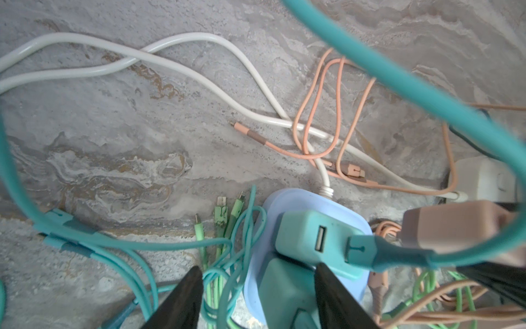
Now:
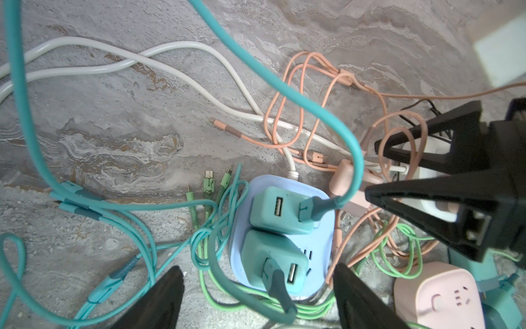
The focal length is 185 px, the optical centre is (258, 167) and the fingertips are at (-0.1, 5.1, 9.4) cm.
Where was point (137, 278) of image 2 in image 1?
[135, 325]
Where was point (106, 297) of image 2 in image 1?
out of view
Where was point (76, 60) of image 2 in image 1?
[69, 62]
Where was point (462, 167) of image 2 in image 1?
out of view
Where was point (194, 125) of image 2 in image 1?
[206, 141]
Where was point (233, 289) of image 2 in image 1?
out of view
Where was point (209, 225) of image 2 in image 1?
[220, 264]
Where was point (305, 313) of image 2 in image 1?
out of view
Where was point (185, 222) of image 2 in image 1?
[192, 258]
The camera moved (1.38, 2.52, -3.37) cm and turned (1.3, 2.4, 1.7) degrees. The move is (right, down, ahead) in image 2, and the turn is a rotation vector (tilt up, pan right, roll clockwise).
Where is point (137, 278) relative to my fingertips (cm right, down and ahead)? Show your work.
Match in image 1: (135, 325)
Lens distortion: small
With the camera's turn undone = (135, 325) rotated by (-1.3, -2.4, -1.7) degrees = (126, 341)
Shift in y = 341 - 278 = 63 px
Pixels from centre = 341 - 167 = 174 px
Depth = (focal length * move down - pixels from centre * move ahead) / shift = (185 * 2.52 - 174 * (-3.37)) / 63 = (466.2 - (-586.38)) / 63 = 1052.58 / 63 = 16.7 cm
Right of the camera: about -10.9 cm
Down from the camera: about 9.4 cm
From the fingertips = (right, down, depth) - fingertips = (-10.9, 9.4, 16.7) - (-0.1, 5.1, 9.4) = (-10.8, 4.3, 7.3) cm
Between the fingers? no
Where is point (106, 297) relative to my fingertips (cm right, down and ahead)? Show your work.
Match in image 1: out of view, so can't triangulate
Depth by eye: about 15.6 cm
Right of the camera: about -12.9 cm
Down from the camera: about 10.3 cm
From the fingertips = (right, down, depth) - fingertips = (-12.9, 10.3, 15.6) - (-0.1, 5.1, 9.4) = (-12.8, 5.2, 6.2) cm
Between the fingers? no
